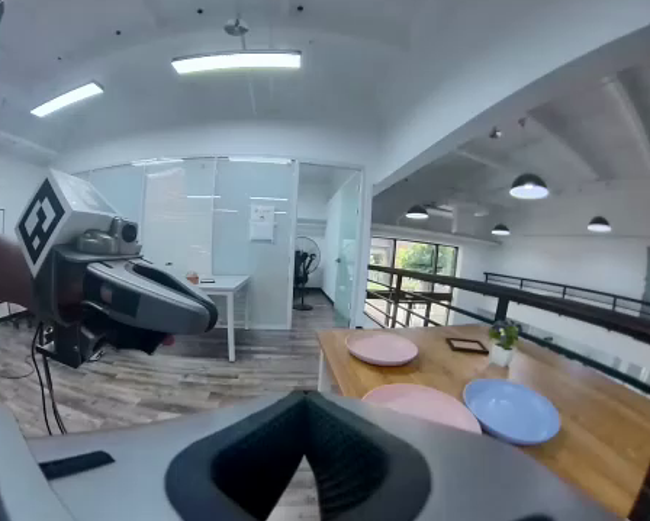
**Point x=496, y=254 or point x=240, y=331, which one's closer?**
Point x=240, y=331.

**Point x=169, y=234 from point x=254, y=119, distance? Roughly is fine. Say it as you would aloud.**
One hundred ninety-two centimetres.

**What's the straight distance from point x=496, y=254 over to point x=240, y=331? Roughly is fine. Say it as you would aloud.**
Six hundred ninety-nine centimetres.

**depth of point x=260, y=128
Roughly is fine. Say it as you would aloud.**
Two hundred sixty-nine centimetres.

**Give the depth of point x=462, y=164 relative to the camera. Roughly is fine. Say it as you would aloud.**
Four hundred twenty-five centimetres.

